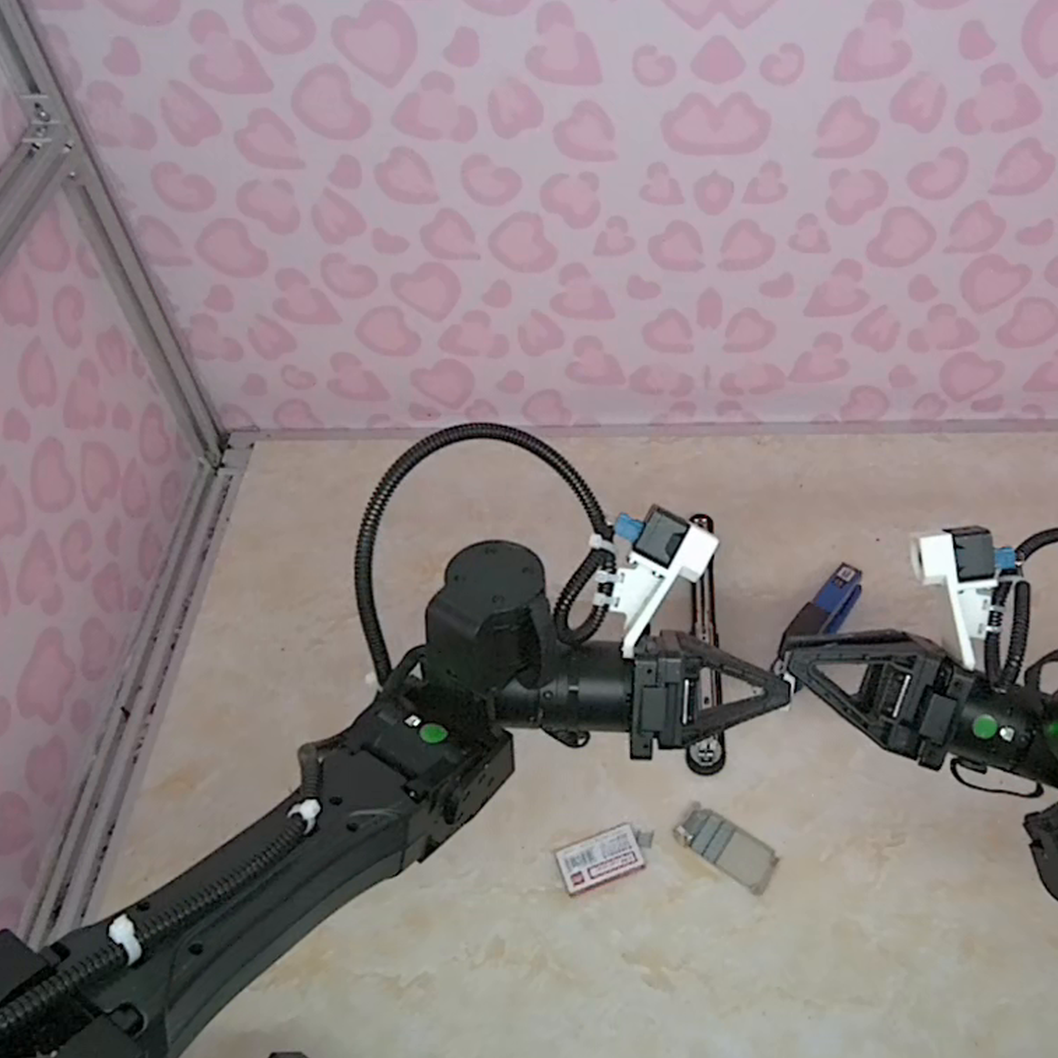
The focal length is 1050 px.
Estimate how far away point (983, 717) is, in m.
0.648
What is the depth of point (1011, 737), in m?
0.649
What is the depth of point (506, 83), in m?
0.946
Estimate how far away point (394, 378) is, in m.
1.192
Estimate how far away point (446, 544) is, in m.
1.125
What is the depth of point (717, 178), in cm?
102.2
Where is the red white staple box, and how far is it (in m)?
(614, 853), 0.893 m
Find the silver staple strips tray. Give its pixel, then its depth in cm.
(717, 842), 91.2 cm
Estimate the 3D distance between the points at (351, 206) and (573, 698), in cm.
63.5
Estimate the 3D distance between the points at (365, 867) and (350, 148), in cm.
70.7
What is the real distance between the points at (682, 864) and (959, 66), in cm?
75.0
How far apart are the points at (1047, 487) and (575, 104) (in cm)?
66.5
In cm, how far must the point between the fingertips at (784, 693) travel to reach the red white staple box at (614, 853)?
31.2
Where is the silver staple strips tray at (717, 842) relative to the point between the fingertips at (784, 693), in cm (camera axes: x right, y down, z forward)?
-2.8, 17.1, 24.9
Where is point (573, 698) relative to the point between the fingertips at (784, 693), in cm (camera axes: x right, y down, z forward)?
-13.1, -0.3, -3.3
